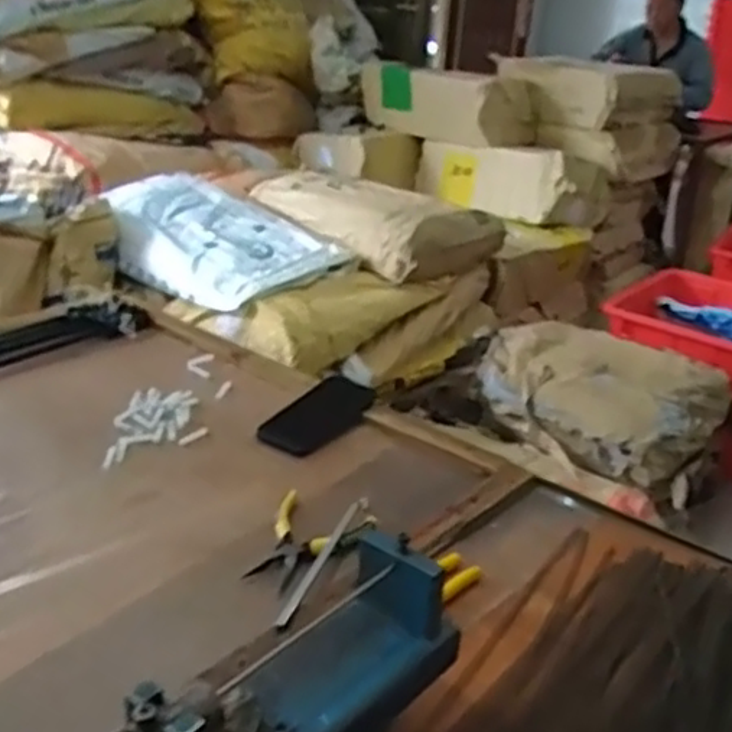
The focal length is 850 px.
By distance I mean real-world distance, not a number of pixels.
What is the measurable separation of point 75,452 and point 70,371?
0.122 m

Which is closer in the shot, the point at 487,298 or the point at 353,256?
the point at 353,256

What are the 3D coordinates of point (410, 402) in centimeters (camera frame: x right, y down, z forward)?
(12.1, 9.8, 231.9)

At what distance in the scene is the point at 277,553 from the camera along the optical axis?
0.833m

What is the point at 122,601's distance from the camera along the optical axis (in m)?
0.773

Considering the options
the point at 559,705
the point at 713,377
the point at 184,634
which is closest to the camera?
the point at 559,705

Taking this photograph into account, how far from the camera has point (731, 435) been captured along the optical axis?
2.173 m

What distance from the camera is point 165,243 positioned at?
2.056 m

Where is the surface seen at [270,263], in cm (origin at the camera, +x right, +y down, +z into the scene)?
(-23.1, -24.8, 206.6)

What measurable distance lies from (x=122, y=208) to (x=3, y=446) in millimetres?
962

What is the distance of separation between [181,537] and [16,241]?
52.45 inches

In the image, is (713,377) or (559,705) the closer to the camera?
(559,705)

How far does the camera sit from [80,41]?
2.624m

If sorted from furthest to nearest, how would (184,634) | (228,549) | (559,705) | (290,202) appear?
(290,202) → (228,549) → (184,634) → (559,705)

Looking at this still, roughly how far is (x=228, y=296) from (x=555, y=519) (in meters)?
1.220

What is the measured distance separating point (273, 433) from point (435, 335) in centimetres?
120.7

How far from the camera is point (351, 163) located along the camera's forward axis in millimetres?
2811

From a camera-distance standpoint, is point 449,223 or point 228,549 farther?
point 449,223

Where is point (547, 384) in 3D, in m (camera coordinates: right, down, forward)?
(0.431, 0.045, 2.034)

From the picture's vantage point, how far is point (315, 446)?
1040mm

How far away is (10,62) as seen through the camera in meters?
2.580

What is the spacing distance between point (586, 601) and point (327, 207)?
1.813 metres

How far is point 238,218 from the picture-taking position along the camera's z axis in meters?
2.232
